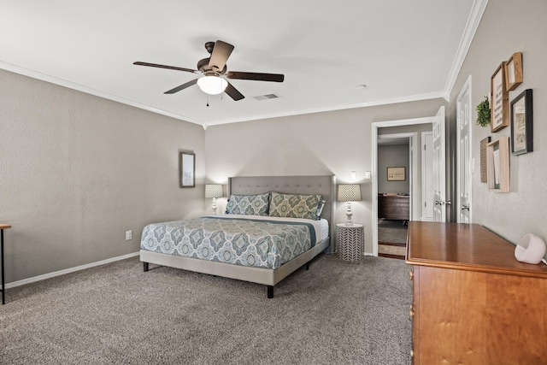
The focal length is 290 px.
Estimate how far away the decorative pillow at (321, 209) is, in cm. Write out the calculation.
Edges: (324, 199), (316, 219)
Real span ≈ 33.4 cm
Apparent span = sqrt((324 - 316)^2 + (219 - 199)^2) = 22 px
Distance from the camera = focal length * real span / apparent span = 290 * 33.4 / 22 = 440.3 cm
